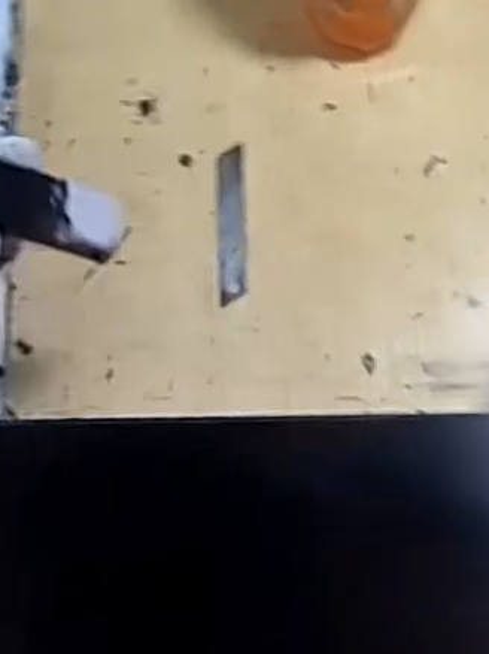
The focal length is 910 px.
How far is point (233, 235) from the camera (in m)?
0.552
